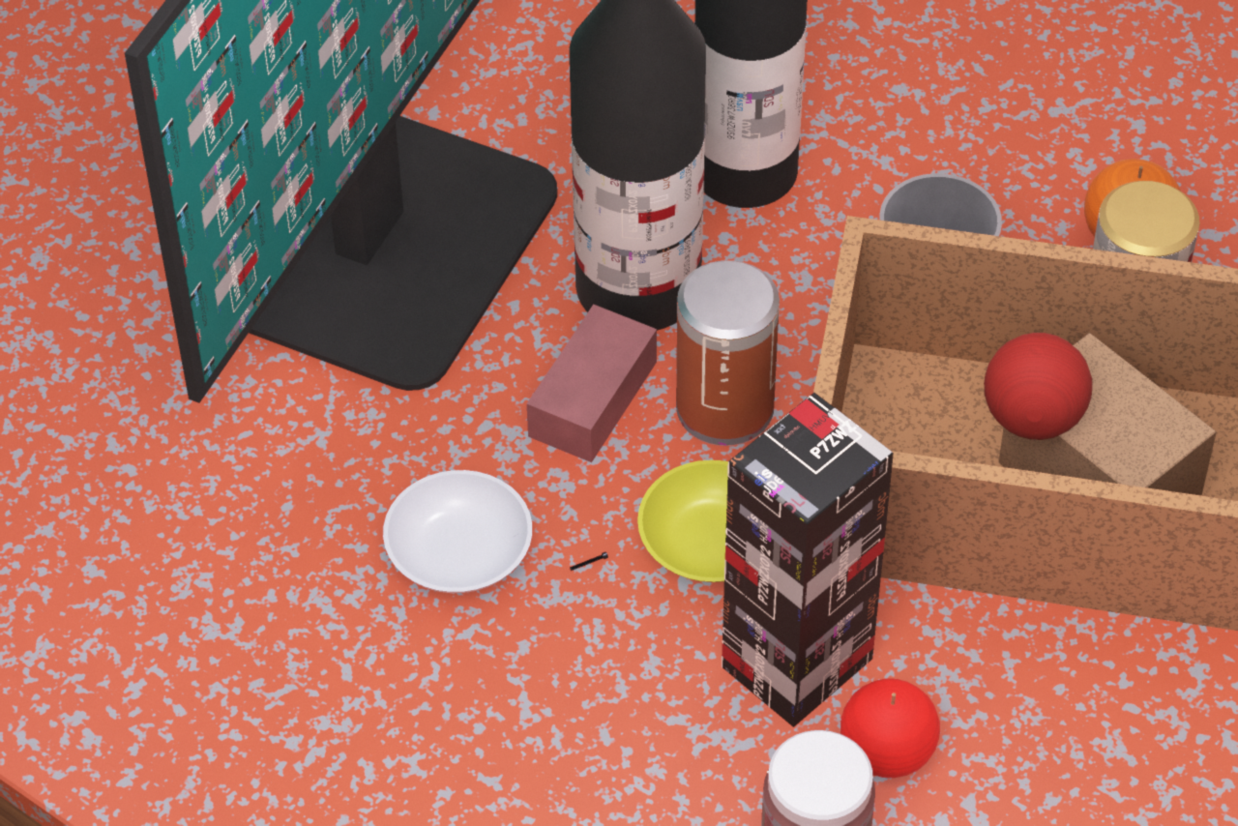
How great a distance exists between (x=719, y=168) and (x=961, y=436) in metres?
0.268

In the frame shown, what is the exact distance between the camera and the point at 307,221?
81.62 inches

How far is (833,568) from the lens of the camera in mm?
1899

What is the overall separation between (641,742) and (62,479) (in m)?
0.437

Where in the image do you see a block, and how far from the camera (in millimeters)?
(592,383), 2130 millimeters

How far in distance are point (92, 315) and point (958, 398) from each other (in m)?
0.601

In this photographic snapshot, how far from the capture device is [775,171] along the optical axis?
224.9 centimetres

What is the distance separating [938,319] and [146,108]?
0.608 meters

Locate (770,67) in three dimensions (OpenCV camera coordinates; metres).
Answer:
(0.102, -0.234, 2.161)

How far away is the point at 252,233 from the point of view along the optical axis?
6.554 ft

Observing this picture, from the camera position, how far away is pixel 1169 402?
2.064 m

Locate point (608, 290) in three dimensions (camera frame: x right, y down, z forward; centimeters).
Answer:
(-0.7, -8.3, 217.5)

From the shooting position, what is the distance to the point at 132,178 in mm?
2293

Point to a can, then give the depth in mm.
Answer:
[726, 352], 2058 mm

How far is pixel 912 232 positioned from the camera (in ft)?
6.884

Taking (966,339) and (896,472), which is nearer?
(896,472)

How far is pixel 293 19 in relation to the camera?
1943 mm

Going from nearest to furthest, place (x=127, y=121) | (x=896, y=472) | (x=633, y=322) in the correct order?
(x=896, y=472)
(x=633, y=322)
(x=127, y=121)

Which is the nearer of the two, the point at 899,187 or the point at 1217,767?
the point at 1217,767
